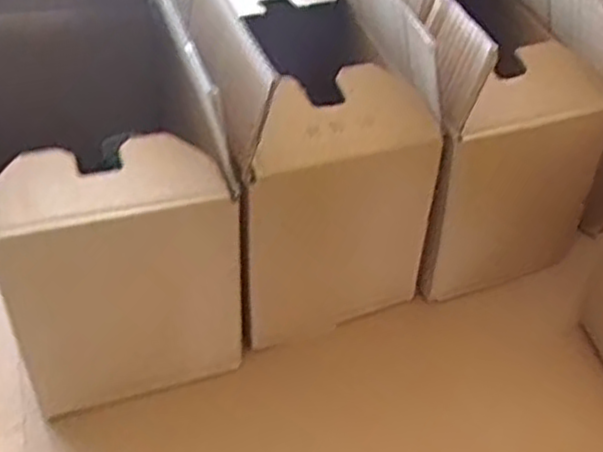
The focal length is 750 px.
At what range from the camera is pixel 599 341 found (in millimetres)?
562

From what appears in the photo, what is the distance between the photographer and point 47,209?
41.6 centimetres

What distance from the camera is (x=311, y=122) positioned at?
18.22 inches

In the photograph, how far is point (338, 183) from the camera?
18.77 inches

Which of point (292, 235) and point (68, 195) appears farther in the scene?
point (292, 235)

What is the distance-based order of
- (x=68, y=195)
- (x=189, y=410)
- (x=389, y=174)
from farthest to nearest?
(x=189, y=410)
(x=389, y=174)
(x=68, y=195)

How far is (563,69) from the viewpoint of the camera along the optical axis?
0.51 metres

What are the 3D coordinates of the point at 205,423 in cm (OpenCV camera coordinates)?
(-6.6, 14.0, 54.4)

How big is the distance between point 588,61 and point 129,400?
1.274ft

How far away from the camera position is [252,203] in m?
0.45

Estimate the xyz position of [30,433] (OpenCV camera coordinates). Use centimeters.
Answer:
(-16.7, 13.0, 49.5)

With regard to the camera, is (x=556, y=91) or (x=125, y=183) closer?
(x=125, y=183)

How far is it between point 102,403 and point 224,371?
80 mm

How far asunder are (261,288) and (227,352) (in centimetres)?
5.1

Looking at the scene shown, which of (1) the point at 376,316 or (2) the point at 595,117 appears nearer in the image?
(2) the point at 595,117

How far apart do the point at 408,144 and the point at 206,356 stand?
200 millimetres

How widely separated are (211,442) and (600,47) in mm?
385

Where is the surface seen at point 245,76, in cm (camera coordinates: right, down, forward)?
(-3.0, -8.4, 43.3)

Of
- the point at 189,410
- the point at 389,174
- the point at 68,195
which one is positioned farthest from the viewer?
the point at 189,410

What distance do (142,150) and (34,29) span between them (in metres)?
0.19

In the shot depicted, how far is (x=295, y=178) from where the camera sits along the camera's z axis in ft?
1.49

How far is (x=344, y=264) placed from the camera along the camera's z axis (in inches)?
21.18

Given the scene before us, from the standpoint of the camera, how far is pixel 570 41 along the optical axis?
53.2 cm
